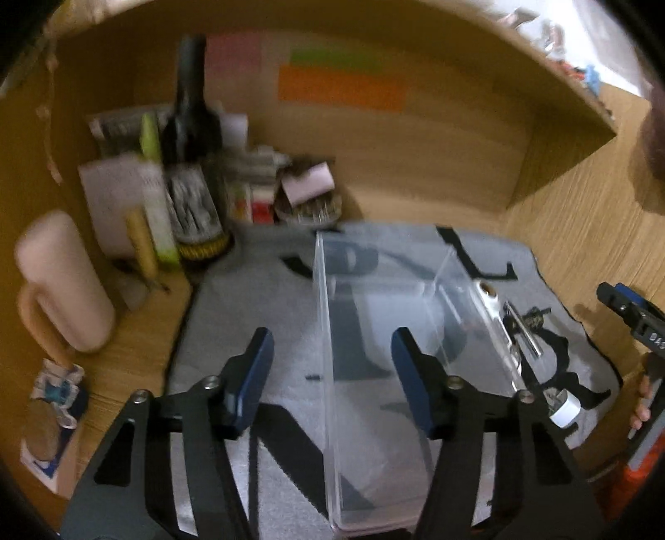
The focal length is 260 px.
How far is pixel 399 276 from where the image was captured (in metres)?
0.31

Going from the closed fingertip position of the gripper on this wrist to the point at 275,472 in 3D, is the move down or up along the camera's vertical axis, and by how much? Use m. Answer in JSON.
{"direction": "down", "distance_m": 0.123}

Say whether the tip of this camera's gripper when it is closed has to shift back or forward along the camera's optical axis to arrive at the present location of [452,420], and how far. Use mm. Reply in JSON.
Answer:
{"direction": "back", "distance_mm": 72}

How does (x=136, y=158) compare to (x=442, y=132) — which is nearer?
(x=136, y=158)

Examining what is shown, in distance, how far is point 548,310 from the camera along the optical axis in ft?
1.08

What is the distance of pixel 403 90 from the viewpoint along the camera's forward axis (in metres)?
0.34

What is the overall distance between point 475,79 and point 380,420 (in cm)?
54.2

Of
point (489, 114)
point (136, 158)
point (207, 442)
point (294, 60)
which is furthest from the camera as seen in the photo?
point (489, 114)

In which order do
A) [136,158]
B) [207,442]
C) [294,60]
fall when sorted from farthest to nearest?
[294,60]
[136,158]
[207,442]

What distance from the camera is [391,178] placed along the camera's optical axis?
1.469ft

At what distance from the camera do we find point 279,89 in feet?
1.06

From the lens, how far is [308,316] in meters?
0.28

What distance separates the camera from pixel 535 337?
272 mm

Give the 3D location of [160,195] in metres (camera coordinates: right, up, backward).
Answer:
(-0.203, 0.086, -0.242)

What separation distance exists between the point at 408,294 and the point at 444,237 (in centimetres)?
19.5

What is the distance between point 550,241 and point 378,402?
1.531ft

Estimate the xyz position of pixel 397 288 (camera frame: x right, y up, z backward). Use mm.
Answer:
(83, -26, -319)

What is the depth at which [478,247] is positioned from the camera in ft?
1.45

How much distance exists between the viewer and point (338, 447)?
0.17 m

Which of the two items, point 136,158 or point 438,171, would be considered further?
point 438,171

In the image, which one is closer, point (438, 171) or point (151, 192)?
point (151, 192)

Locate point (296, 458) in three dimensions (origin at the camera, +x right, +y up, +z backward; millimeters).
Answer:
(-29, -151, -160)

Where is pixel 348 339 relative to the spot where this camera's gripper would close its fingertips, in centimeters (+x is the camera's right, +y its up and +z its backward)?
(1.6, -4.0, -13.1)

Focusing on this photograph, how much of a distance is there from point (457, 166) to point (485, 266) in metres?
0.20

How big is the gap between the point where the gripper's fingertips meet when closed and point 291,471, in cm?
13.0

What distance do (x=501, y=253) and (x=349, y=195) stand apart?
329 mm

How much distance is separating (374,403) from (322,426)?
2.09 inches
